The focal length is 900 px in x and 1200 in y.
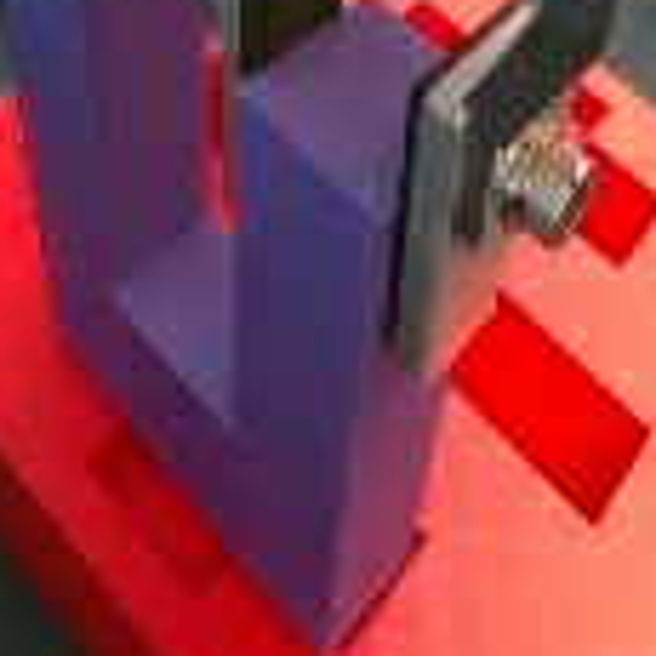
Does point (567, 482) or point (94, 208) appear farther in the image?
point (567, 482)

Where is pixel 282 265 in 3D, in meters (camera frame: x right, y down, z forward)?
(-0.007, -0.007, 0.143)

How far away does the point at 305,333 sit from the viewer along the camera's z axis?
0.479 ft

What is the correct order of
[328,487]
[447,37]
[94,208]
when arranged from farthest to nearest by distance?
[447,37]
[94,208]
[328,487]

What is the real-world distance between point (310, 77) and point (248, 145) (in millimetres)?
12

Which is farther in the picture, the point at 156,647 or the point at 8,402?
the point at 8,402

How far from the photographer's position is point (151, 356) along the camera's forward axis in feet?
0.642

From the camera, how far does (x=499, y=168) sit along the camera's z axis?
116mm

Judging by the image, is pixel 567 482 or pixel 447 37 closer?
pixel 567 482

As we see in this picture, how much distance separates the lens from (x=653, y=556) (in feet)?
0.759

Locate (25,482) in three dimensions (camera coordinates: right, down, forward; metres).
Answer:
(-0.074, 0.028, 0.214)

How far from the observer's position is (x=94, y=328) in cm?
21.2

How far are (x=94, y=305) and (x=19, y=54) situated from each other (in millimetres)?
45

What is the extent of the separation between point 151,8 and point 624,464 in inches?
6.67

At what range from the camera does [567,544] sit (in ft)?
0.751

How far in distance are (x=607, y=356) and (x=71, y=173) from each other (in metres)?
0.157

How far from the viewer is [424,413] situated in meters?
0.168

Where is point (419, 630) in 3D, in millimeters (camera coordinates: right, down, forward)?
(22, 54, 211)

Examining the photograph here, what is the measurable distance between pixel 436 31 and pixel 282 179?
216mm

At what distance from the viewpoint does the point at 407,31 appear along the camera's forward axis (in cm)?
14.3

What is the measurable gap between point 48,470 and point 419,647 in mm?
96

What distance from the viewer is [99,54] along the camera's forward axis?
168 millimetres

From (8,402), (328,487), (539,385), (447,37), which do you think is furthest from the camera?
(447,37)
